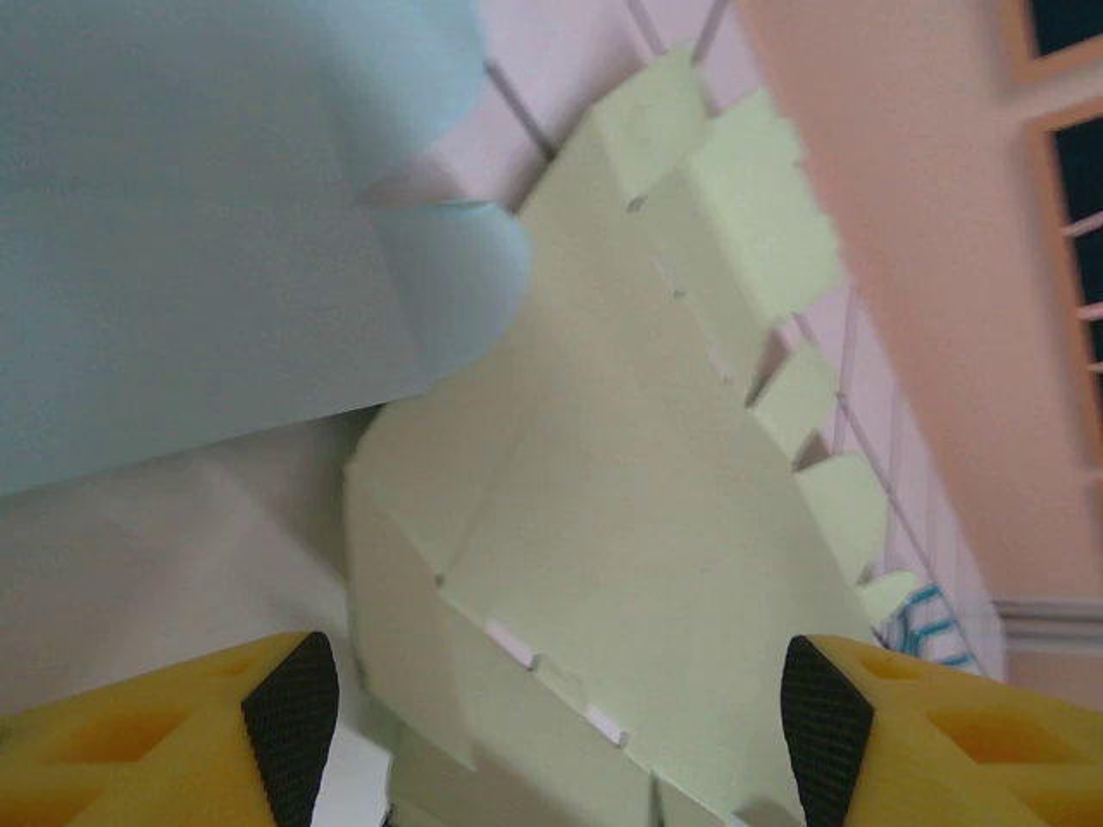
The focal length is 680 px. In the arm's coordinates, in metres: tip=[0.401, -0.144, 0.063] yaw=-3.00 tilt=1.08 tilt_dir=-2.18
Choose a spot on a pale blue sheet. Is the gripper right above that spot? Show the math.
Pale blue sheet: pixel (188, 224)
Where the gripper would land: (327, 643)
Offset right in the image ≈ -0.034 m
Offset up in the image ≈ 0.072 m
Image right, in the arm's axes = (cos(yaw), sin(yaw)) = (cos(-3.00), sin(-3.00)) = (-0.990, -0.141)
Image up, in the arm's axes = (-sin(yaw), cos(yaw)) = (0.141, -0.990)
Move = offset right × image right + offset up × image up = -0.034 × (-0.990, -0.141) + 0.072 × (0.141, -0.990) = (0.044, -0.066) m
Goal = tip + move = (0.401, -0.144) + (0.044, -0.066) = (0.445, -0.210) m
Distance to move = √(0.044² + (-0.066)²) = 0.079 m
Lined up (within 0.02 m)? 0.079 ≥ 0.02, so no
